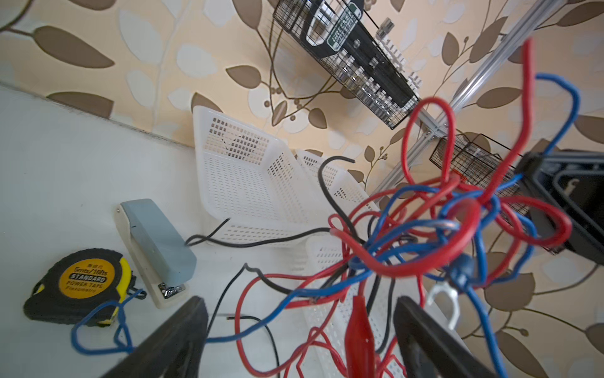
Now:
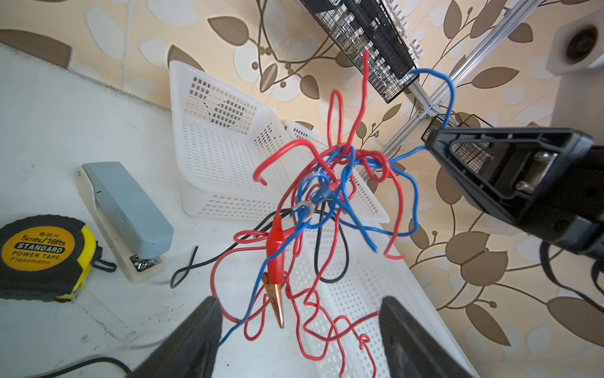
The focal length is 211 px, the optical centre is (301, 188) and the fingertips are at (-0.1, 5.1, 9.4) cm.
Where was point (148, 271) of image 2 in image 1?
[173, 297]
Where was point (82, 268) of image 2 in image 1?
[120, 295]
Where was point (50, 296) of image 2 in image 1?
[94, 321]
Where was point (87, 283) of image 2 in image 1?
[123, 309]
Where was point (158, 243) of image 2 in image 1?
[183, 271]
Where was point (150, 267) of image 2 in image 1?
[175, 294]
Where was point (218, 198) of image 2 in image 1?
[235, 228]
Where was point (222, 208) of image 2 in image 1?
[239, 237]
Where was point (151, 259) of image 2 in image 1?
[176, 287]
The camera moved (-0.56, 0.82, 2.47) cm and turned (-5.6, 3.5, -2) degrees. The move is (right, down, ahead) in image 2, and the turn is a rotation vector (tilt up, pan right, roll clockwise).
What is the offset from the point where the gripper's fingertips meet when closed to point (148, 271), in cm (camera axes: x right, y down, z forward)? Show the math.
In image 1: (173, 297)
Lens distortion: small
With the camera's turn undone = (173, 297) rotated by (5.6, -3.5, 2) degrees = (157, 271)
Parallax in x = 157 - 148 = 9 px, too small to triangulate
Estimated depth ≈ 25.0 cm
Right of the camera ≈ -18.1 cm
Down from the camera ≈ 9.1 cm
Offset = (right, down, depth) - fingertips = (-18.1, 9.1, 25.0) - (-0.1, 5.1, 9.4) = (-18.0, 4.0, 15.6) cm
If I closed now, would that point be between the fingertips? no
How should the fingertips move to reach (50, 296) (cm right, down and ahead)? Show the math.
In image 1: (94, 321)
Lens distortion: small
With the camera's turn undone = (94, 321) rotated by (5.6, -3.5, 2) degrees = (75, 294)
Parallax in x = 75 - 50 = 25 px
Pixels from centre = 75 - 301 = -226 px
Depth = (focal length × move right - pixels from centre × move ahead) / parallax = (211 × (-0.56) - (-226) × 2.47) / 25 = (-118.16 - (-558.22)) / 25 = 440.06 / 25 = 17.6 cm
Right of the camera ≈ -21.0 cm
Down from the camera ≈ 8.4 cm
Offset = (right, down, depth) - fingertips = (-21.0, 8.4, 17.6) - (-0.1, 5.1, 9.4) = (-20.9, 3.3, 8.2) cm
If I closed now, would that point be between the fingertips? no
